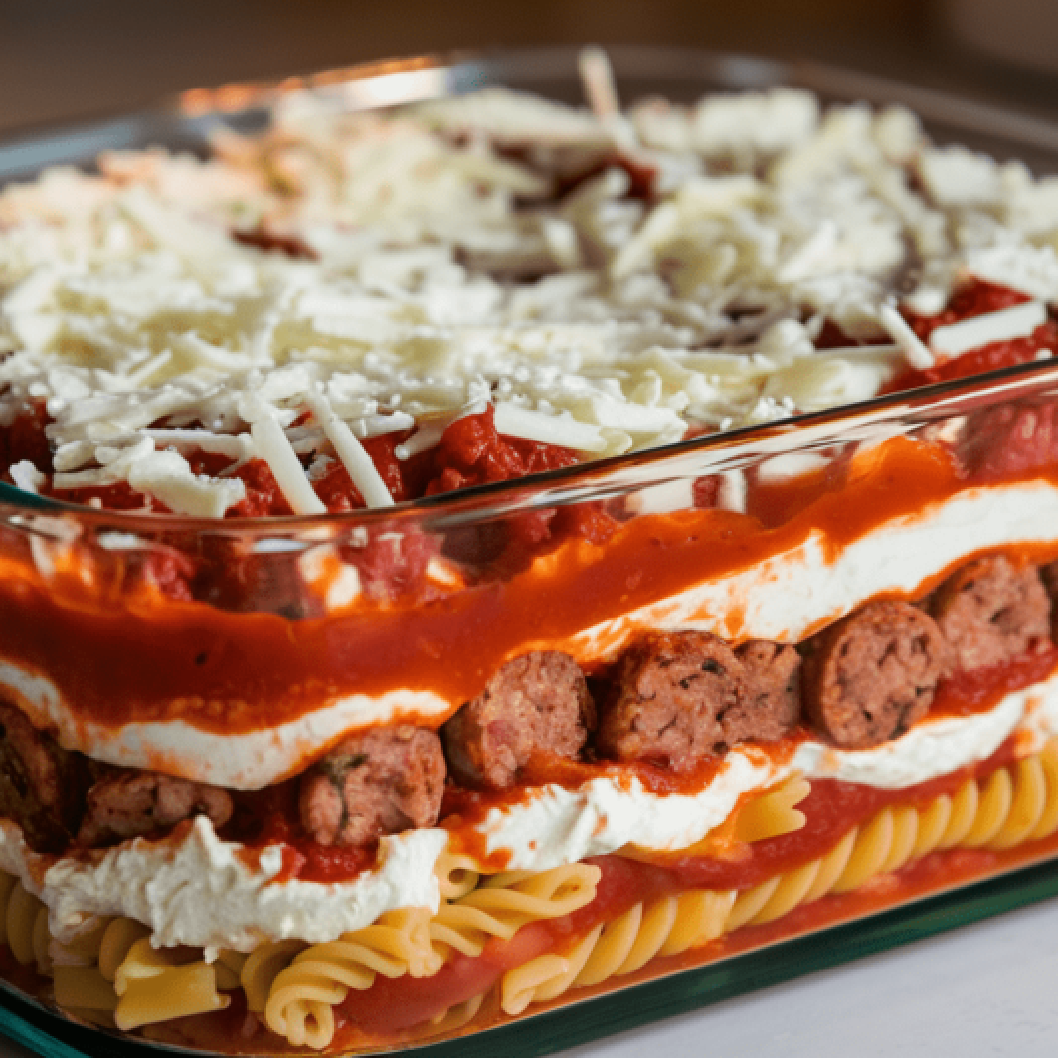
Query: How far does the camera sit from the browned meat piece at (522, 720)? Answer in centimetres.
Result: 45.6
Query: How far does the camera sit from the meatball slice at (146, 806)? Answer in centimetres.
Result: 45.0
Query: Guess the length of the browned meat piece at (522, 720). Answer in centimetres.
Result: 2.2
